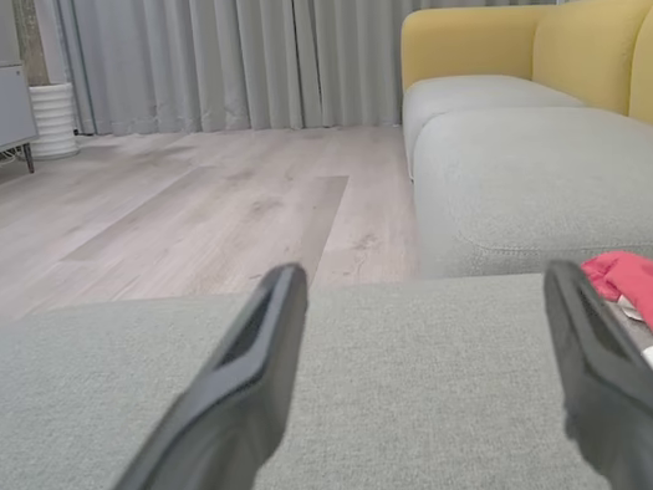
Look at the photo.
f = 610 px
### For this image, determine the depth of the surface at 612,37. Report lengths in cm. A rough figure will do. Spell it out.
One hundred sixty-nine centimetres.

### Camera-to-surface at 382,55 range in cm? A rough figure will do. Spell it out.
Three hundred sixty-eight centimetres.

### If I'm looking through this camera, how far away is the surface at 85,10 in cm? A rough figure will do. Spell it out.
Three hundred seventy-seven centimetres.

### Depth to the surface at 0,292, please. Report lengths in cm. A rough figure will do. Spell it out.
One hundred sixty-one centimetres.

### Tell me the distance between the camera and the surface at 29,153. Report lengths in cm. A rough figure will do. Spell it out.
Two hundred ninety-nine centimetres.

